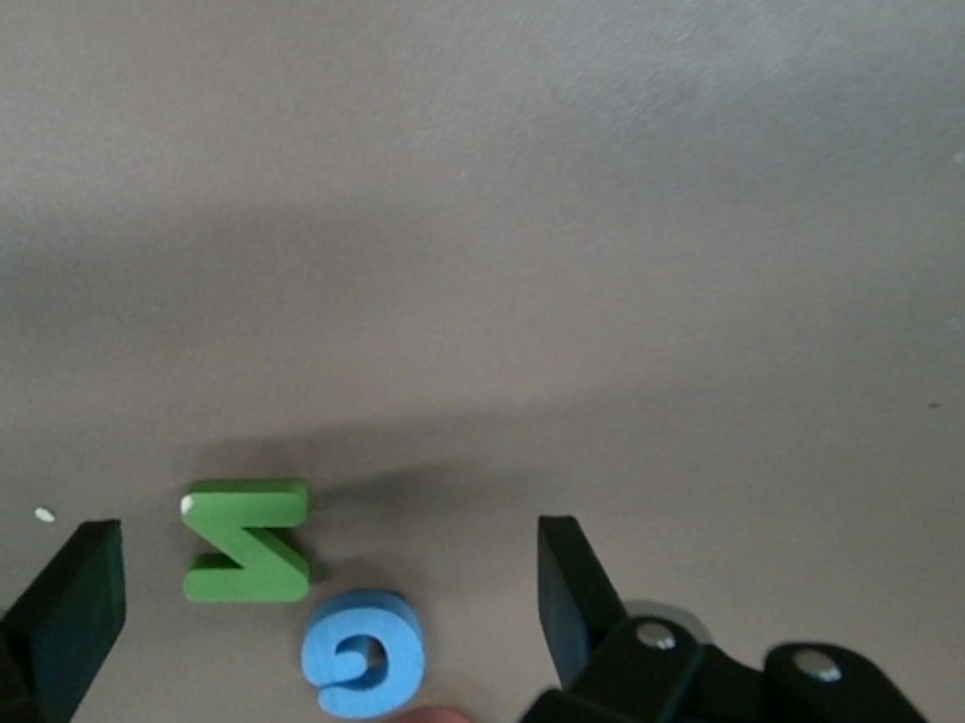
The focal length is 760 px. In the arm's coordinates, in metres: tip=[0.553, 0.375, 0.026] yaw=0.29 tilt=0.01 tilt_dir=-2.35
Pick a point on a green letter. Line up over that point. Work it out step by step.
Green letter: pixel (247, 542)
Where the gripper would land: (337, 479)
Error right in the image: about -0.023 m
Error up in the image: about -0.014 m
Image right, in the arm's axes = (cos(yaw), sin(yaw)) = (cos(0.29), sin(0.29)) = (0.958, 0.286)
Image up, in the arm's axes = (-sin(yaw), cos(yaw)) = (-0.286, 0.958)
Move = error right * image right + error up * image up = -0.023 * (0.958, 0.286) + (-0.014) * (-0.286, 0.958) = (-0.018, -0.020) m
New position = tip + move = (0.553, 0.375) + (-0.018, -0.020) = (0.535, 0.355) m
Length of the move = sqrt((-0.018)^2 + (-0.020)^2) = 0.027 m
Lined up to begin with (within 0.02 m)? 0.027 >= 0.02, so no
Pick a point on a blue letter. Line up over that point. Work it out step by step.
Blue letter: pixel (362, 657)
Where the gripper would land: (337, 479)
Error right in the image: about 0.006 m
Error up in the image: about -0.047 m
Image right, in the arm's axes = (cos(yaw), sin(yaw)) = (cos(0.29), sin(0.29)) = (0.958, 0.286)
Image up, in the arm's axes = (-sin(yaw), cos(yaw)) = (-0.286, 0.958)
Move = error right * image right + error up * image up = 0.006 * (0.958, 0.286) + (-0.047) * (-0.286, 0.958) = (0.019, -0.043) m
New position = tip + move = (0.553, 0.375) + (0.019, -0.043) = (0.572, 0.332) m
Length of the move = sqrt(0.019^2 + (-0.043)^2) = 0.047 m
Lined up to begin with (within 0.02 m)? 0.047 >= 0.02, so no
